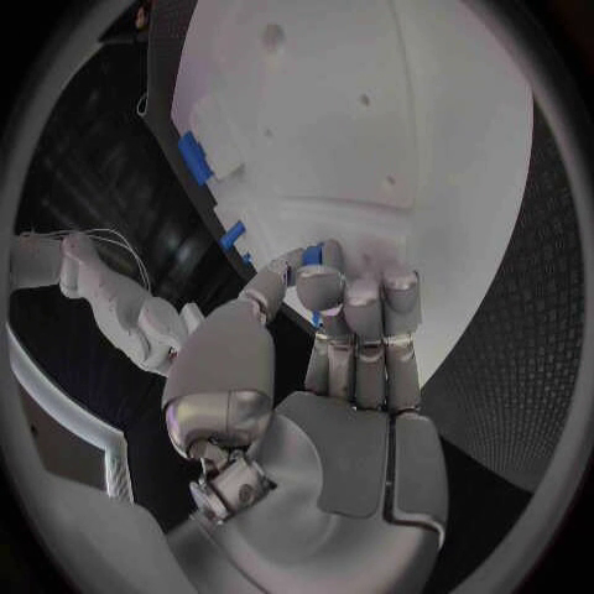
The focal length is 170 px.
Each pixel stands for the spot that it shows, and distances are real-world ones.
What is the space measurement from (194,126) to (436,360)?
0.316m

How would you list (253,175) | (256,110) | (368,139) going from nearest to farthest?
1. (368,139)
2. (256,110)
3. (253,175)

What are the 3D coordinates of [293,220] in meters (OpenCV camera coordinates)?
(-0.005, -0.056, 0.148)

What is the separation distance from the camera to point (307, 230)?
140 mm

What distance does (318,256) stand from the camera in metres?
0.120

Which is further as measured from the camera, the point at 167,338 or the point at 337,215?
the point at 167,338

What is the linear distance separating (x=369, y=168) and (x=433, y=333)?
10.9 cm

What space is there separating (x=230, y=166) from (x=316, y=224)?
10.2 centimetres

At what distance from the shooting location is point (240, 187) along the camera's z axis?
18.1cm

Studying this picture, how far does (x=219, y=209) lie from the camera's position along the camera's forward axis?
26.5 cm

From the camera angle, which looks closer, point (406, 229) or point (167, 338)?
point (406, 229)

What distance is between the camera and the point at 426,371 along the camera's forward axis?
146 millimetres

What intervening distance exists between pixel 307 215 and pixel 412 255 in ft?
0.268

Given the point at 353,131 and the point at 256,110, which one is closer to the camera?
the point at 353,131

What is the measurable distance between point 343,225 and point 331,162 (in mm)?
34

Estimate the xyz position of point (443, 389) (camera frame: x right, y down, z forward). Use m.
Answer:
(0.164, 0.083, 0.140)

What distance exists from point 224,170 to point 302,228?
0.100m

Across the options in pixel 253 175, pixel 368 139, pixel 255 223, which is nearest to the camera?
pixel 368 139

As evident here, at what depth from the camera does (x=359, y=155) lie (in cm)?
6.7

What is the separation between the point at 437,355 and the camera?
0.390 ft

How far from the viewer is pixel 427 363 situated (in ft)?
0.446

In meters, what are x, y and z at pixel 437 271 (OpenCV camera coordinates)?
(0.080, -0.012, 0.079)

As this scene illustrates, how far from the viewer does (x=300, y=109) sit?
0.227 ft
